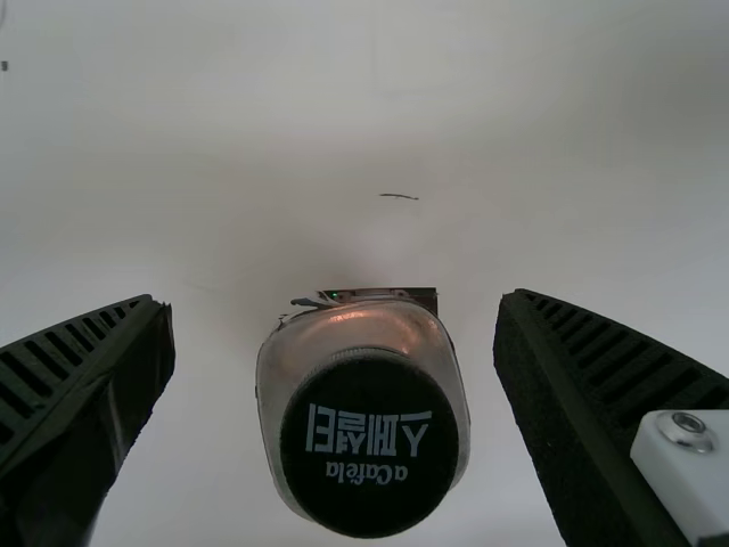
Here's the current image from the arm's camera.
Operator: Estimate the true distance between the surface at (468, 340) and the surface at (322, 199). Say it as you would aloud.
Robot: twelve centimetres
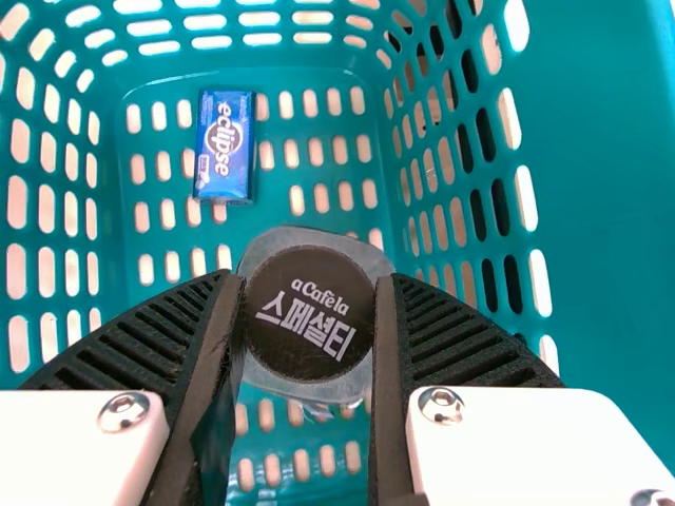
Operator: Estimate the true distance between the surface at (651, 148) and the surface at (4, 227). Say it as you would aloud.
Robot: twenty-five centimetres
